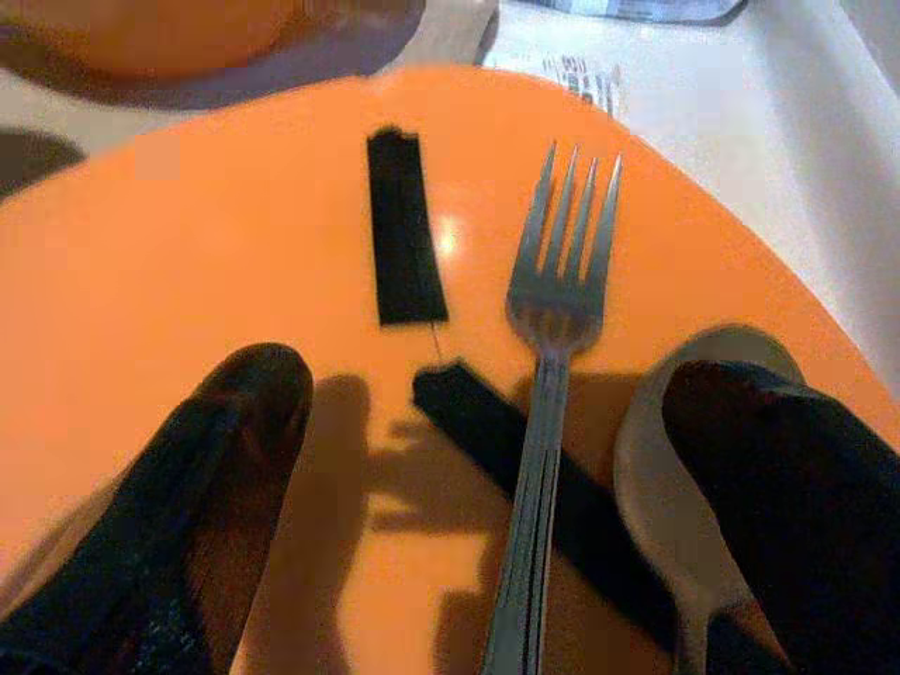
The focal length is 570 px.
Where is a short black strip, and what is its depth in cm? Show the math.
Location: (404, 227)
Opposite edges: (371, 232), (429, 222)
Apparent size = √((429 - 371)² + (232 - 222)²) = 59 px
Physical size ≈ 1.5 cm
Distance = focal length × physical size / apparent size = 570 × 1.5 / 59 = 14.5 cm
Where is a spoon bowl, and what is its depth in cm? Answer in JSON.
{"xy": [677, 466], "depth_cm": 10.2}
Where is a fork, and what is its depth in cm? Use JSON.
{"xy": [550, 423], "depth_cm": 11.3}
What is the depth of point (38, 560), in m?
0.100
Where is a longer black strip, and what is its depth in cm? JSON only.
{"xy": [485, 423], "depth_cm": 11.7}
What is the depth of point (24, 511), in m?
0.105
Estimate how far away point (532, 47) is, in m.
0.232
